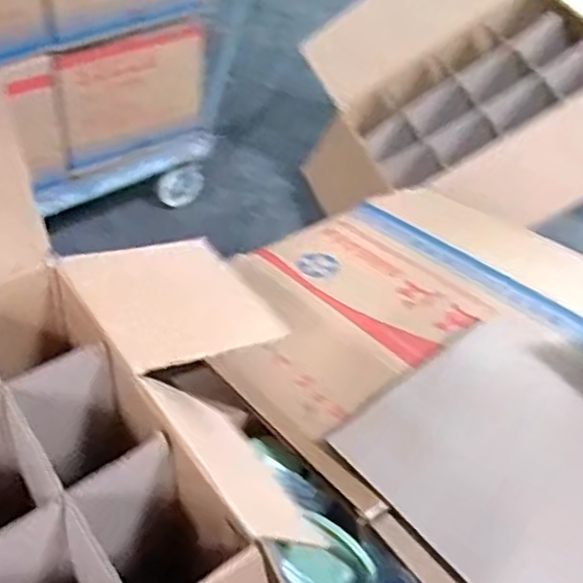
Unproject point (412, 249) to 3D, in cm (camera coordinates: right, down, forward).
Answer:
(23.3, -8.2, 142.9)

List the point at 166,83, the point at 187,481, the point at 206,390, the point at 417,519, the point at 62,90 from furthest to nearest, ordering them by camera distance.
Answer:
the point at 166,83 > the point at 62,90 > the point at 206,390 > the point at 417,519 > the point at 187,481

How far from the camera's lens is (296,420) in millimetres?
1069

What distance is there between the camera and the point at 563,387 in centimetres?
113.8

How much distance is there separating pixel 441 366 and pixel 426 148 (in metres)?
0.892

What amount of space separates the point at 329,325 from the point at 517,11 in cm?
120.6

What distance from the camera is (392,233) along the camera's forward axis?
1.474 metres

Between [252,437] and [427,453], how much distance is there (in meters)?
0.268

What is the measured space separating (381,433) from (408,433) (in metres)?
0.041

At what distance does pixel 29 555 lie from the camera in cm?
58.3

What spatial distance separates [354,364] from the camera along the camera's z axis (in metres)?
1.200

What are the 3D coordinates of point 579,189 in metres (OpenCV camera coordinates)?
(0.661, -0.233, 1.746)

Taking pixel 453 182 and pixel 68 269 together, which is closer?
pixel 68 269

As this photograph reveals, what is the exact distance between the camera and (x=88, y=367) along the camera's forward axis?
72.4 cm

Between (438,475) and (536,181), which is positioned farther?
(536,181)

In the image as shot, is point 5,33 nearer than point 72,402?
No

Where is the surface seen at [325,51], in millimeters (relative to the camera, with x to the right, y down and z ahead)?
(82, -664, 1985)

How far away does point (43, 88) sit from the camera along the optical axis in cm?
160.7

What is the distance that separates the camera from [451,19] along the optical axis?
1.978 m

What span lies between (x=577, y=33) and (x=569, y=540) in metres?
1.343

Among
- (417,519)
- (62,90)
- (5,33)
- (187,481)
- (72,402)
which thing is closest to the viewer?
(187,481)

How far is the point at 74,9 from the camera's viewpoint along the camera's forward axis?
1518 mm

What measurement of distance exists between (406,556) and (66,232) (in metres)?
1.390
